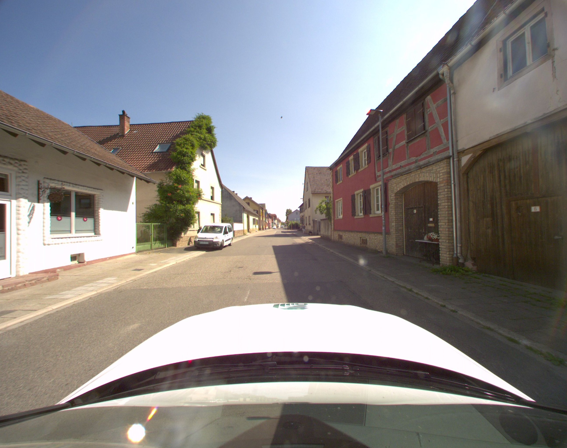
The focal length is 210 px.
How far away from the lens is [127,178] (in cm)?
1087

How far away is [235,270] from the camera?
730 centimetres

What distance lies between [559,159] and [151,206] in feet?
59.4

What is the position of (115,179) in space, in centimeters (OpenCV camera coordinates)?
(-812, -199, 999)

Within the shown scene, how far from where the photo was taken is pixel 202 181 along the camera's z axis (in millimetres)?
19107

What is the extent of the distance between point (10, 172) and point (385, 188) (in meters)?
13.0

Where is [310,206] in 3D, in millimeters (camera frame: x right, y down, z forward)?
(3441, -2328, 30977)

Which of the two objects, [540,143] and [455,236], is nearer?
[540,143]

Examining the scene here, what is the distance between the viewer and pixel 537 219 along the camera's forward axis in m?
4.62

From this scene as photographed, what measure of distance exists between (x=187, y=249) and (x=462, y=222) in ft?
46.6

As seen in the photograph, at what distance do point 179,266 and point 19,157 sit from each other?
5.51m

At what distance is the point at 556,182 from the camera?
4.28 metres

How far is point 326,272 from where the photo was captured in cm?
675

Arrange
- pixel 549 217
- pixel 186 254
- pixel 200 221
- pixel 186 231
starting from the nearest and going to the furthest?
1. pixel 549 217
2. pixel 186 254
3. pixel 186 231
4. pixel 200 221

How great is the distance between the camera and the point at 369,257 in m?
9.11

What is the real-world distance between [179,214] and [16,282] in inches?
348

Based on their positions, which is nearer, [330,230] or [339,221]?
[339,221]

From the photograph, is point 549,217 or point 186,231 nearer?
point 549,217

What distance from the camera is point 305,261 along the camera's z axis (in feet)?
29.0

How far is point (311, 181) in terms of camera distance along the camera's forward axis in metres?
31.5

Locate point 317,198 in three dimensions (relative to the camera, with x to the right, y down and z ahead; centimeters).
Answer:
(425, -344, 3011)

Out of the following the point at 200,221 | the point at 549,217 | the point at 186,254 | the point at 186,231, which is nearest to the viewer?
the point at 549,217

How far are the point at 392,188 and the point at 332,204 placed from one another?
9.01 metres
